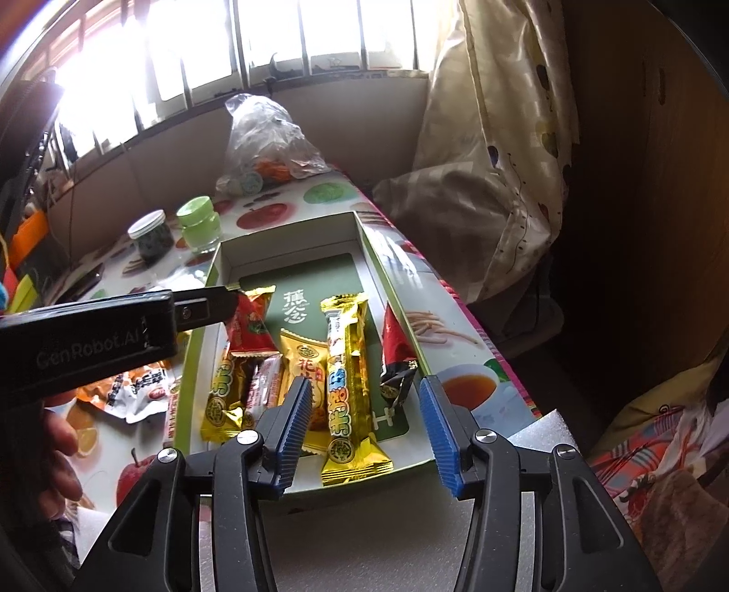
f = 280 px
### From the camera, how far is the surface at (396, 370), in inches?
5.8

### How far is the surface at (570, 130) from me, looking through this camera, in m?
0.342

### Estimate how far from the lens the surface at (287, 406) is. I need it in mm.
95

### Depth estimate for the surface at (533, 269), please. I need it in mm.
530

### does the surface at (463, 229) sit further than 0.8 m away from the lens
Nope

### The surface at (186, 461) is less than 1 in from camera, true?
Nope

